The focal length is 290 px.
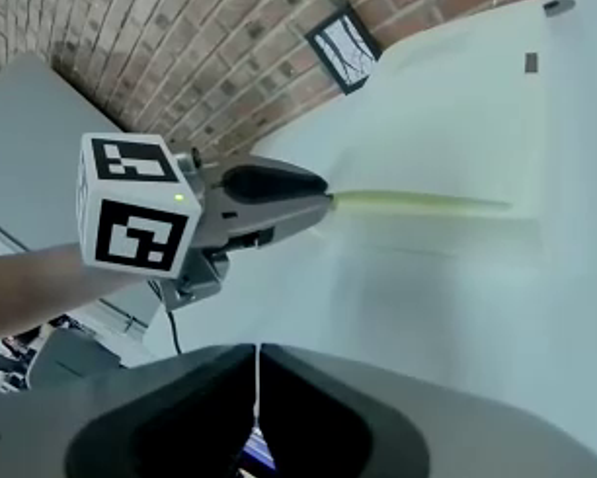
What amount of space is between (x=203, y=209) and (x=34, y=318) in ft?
0.599

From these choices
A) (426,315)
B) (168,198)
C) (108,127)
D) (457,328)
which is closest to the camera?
(168,198)

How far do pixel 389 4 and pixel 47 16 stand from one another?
0.994 meters

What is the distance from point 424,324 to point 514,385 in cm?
7.8

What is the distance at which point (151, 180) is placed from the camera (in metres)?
0.160

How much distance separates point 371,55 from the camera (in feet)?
1.625

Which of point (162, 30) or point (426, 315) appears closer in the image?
point (426, 315)

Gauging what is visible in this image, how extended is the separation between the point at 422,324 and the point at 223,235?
0.166 meters

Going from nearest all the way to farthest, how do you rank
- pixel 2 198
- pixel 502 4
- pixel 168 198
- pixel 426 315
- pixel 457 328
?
1. pixel 168 198
2. pixel 457 328
3. pixel 426 315
4. pixel 502 4
5. pixel 2 198

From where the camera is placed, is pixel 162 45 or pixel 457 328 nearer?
pixel 457 328

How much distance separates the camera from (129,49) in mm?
639

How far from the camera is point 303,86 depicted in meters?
0.625

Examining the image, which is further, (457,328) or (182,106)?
(182,106)

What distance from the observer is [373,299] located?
0.877 ft

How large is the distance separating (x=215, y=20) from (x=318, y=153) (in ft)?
1.283

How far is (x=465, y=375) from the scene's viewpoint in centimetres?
18.1

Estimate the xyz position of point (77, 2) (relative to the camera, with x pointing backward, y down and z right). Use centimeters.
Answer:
(-52.2, -64.5, -60.2)

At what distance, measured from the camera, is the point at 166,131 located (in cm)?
89.7

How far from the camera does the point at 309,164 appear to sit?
0.514 metres

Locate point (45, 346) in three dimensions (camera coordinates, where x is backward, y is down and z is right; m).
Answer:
(-1.013, 0.514, -1.099)

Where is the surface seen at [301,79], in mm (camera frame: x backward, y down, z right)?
(-609, -361, 12)

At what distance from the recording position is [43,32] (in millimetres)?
619

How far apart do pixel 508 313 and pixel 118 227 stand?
25.7cm
